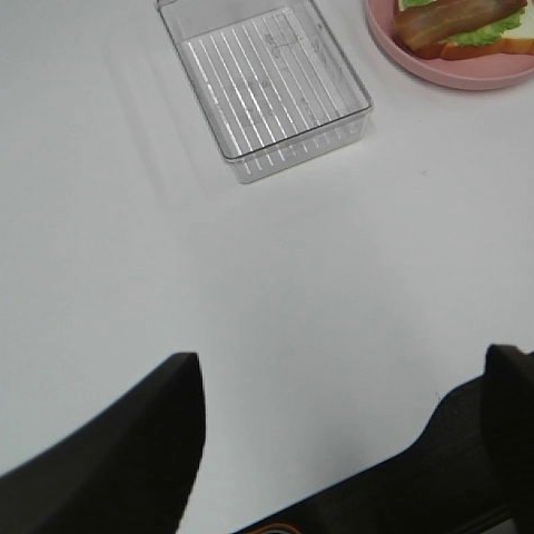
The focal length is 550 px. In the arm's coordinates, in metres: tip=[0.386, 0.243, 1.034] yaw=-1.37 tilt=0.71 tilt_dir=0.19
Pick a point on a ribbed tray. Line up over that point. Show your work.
Ribbed tray: at (265, 83)
Where the gripper would land: (326, 425)
Gap right in the image ≈ -0.062 m
Gap up in the image ≈ 0.307 m
Image right, in the arm's axes = (cos(yaw), sin(yaw)) = (cos(-1.37), sin(-1.37)) = (0.199, -0.980)
Image up, in the arm's axes = (-sin(yaw), cos(yaw)) = (0.980, 0.199)
Move = gap right · image right + gap up · image up = -0.062 · (0.199, -0.980) + 0.307 · (0.980, 0.199) = (0.289, 0.122) m
Target = tip + move = (0.386, 0.243) + (0.289, 0.122) = (0.675, 0.365) m
Distance to move = √(0.289² + 0.122²) = 0.314 m
Lined up already (within 0.02 m)? 0.314 ≥ 0.02, so no
